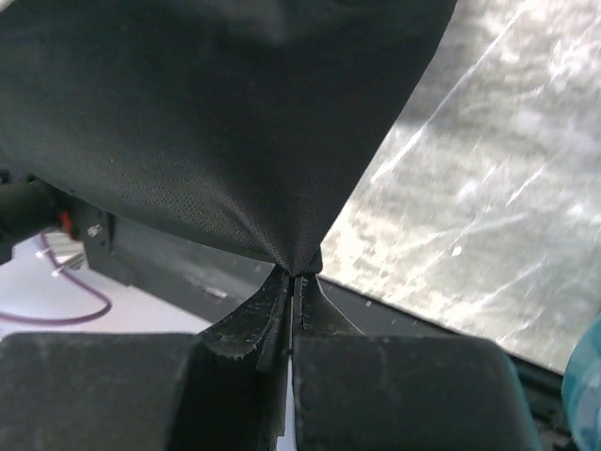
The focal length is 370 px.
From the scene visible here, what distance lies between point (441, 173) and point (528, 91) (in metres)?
0.07

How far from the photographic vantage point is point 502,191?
0.812 ft

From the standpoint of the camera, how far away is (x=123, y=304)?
19.00 inches

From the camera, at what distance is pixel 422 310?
0.32 meters

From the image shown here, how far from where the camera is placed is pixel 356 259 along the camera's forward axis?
1.038 feet

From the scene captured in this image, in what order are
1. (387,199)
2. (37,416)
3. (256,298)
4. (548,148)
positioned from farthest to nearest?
1. (387,199)
2. (548,148)
3. (256,298)
4. (37,416)

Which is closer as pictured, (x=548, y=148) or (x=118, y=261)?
(x=548, y=148)

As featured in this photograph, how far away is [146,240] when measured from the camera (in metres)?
0.40

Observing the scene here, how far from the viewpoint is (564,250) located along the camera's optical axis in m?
0.25

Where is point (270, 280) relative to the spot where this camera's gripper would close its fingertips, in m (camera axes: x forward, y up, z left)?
(-0.027, 0.000, 0.007)

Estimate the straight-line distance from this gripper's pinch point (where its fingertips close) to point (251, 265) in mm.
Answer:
221

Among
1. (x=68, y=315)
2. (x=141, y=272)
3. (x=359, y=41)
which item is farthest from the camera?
(x=68, y=315)

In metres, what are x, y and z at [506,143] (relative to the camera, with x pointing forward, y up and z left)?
(0.234, 0.051, -0.127)

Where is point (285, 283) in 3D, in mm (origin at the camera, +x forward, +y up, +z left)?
(118, -19, 7)

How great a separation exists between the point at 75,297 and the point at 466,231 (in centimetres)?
51.8

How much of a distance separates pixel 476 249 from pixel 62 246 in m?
0.49

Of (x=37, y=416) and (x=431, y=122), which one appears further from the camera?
(x=431, y=122)

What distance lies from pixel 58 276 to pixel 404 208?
49.5cm

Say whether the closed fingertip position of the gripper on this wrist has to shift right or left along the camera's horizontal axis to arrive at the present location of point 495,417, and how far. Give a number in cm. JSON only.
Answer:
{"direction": "right", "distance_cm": 2.0}

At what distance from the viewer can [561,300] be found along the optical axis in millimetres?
265

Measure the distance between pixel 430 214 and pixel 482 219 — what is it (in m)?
0.04

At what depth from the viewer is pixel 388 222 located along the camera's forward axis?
0.29 metres

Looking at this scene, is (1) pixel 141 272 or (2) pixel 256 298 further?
(1) pixel 141 272

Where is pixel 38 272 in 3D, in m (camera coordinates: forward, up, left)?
(0.535, -0.071, 0.394)

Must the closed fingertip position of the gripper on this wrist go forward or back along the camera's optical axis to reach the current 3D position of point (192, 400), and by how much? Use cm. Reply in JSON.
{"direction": "back", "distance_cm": 11.4}

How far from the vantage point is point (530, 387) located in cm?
30.3

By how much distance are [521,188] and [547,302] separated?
0.09 m
